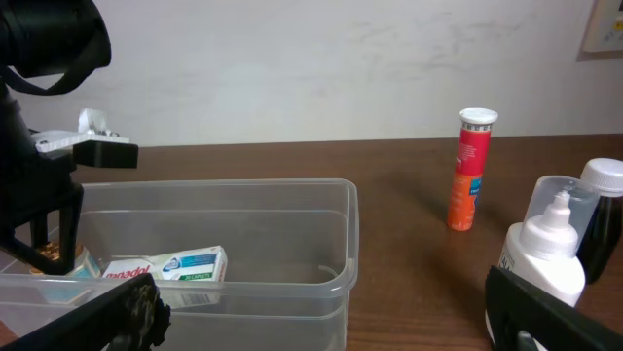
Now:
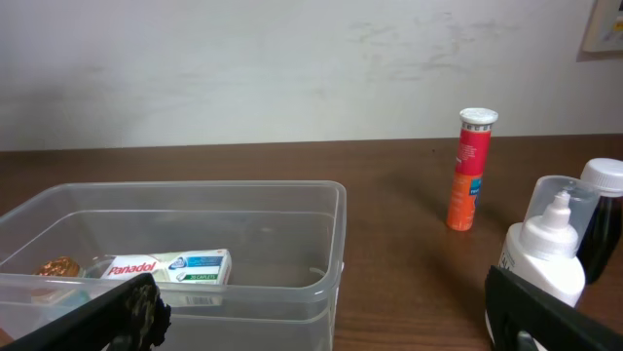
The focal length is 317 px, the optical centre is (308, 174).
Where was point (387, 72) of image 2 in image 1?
[387, 72]
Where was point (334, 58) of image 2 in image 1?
[334, 58]
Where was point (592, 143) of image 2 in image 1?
[591, 144]
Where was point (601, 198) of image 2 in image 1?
[601, 198]
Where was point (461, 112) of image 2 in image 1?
[461, 112]
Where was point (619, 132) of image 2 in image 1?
[619, 132]
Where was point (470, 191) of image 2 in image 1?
[470, 191]
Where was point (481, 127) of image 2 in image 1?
[481, 127]
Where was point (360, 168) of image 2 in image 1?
[360, 168]
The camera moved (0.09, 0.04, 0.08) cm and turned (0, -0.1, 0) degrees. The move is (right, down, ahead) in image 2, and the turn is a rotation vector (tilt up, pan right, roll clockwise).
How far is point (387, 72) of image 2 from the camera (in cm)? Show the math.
Match in image 1: (387, 72)
Lens distortion: small
With the camera's turn undone = (387, 72) rotated by (0, 0.1, 0) degrees = (388, 72)
Parallax in x = 388 − 387 = 1 px, too small to triangulate
Estimated depth ≈ 57.4 cm
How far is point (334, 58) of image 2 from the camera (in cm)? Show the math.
Match in image 1: (334, 58)
Lens distortion: small
With the camera's turn undone = (334, 58) rotated by (0, 0.1, 0) degrees = (335, 58)
Parallax in x = 335 − 334 = 1 px, too small to triangulate
Estimated depth ≈ 57.2 cm
